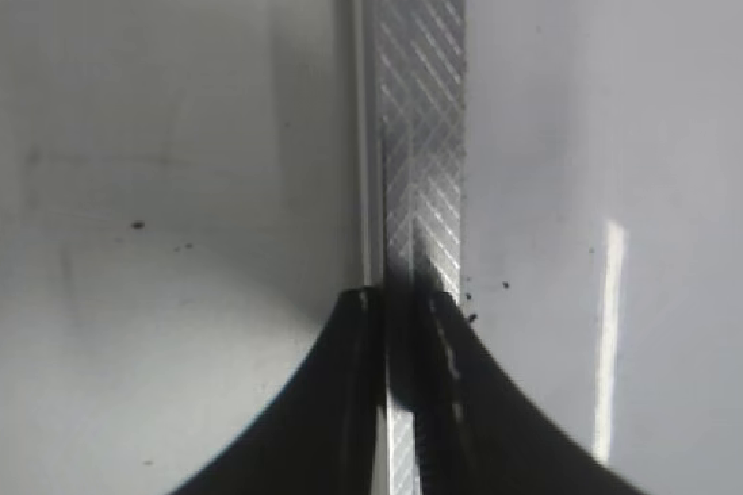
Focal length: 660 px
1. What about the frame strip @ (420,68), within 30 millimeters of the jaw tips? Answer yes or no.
No
